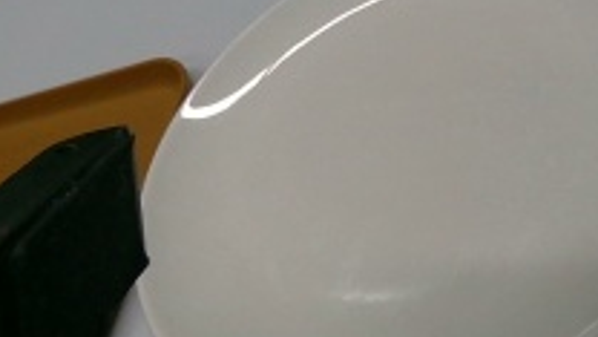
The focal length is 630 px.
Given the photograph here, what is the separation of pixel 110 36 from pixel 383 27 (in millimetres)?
208

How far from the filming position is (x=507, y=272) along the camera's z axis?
16.2 cm

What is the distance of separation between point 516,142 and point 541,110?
0.013 m

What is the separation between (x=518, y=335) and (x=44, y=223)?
0.117 metres

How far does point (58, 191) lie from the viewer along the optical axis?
77 mm

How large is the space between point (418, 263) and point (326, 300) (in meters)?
0.029

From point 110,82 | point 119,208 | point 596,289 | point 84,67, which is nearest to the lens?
point 119,208

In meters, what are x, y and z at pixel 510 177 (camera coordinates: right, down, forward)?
(0.062, 0.003, 0.179)

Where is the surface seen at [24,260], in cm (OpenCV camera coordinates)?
(-2.9, 1.0, 6.9)

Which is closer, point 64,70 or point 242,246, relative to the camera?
point 242,246

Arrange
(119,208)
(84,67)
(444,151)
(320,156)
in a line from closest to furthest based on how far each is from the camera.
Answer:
(119,208)
(444,151)
(320,156)
(84,67)

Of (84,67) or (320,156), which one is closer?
(320,156)

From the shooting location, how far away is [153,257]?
0.720ft

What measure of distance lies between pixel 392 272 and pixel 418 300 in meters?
0.013

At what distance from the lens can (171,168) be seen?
24.7 centimetres

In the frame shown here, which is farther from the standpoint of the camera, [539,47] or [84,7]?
[84,7]

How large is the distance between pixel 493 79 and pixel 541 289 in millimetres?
80

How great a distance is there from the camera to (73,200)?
0.256 feet

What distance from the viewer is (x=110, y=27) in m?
0.398

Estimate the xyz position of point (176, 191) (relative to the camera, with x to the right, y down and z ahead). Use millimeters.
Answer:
(-45, 8, 239)

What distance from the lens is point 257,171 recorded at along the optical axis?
0.774 ft

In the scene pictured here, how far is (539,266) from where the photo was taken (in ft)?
0.518

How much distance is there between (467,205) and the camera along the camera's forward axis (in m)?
0.181
